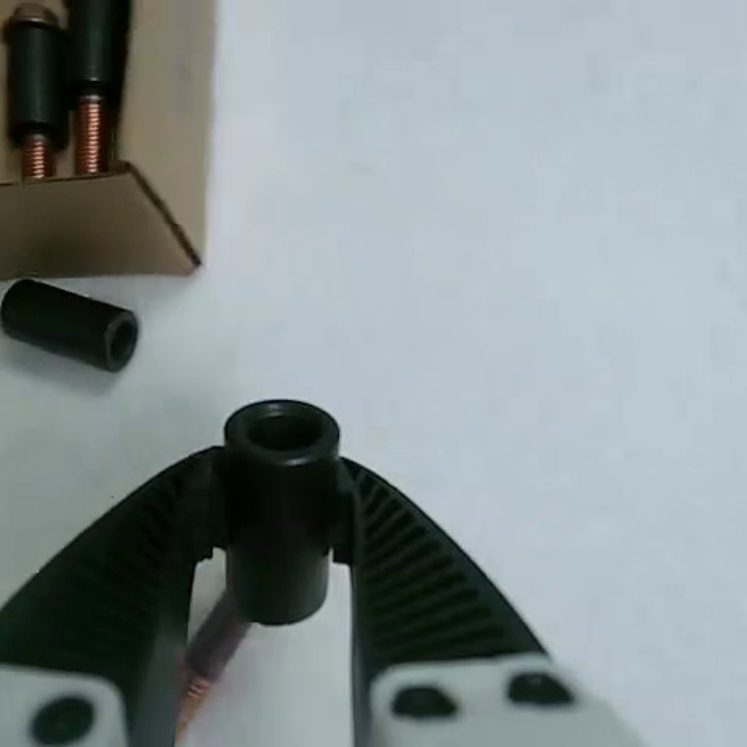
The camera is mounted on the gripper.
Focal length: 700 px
### To get rid of the loose sleeve at x=72, y=326 with a single half-width crop, which side should I cut away, left or right?
left

### Would tapping the loose sleeve at x=72, y=326 from the left move it closer to the middle of the image?
yes

### In OpenGL-style texture coordinates with v = 0 at the bottom of the image, which has the smaller v, the black sleeve at x=284, y=515 or the loose sleeve at x=72, y=326?
the black sleeve

### Switching sharp focus from the black sleeve at x=284, y=515 to the loose sleeve at x=72, y=326, should the focus distance move farther or nearer?
farther

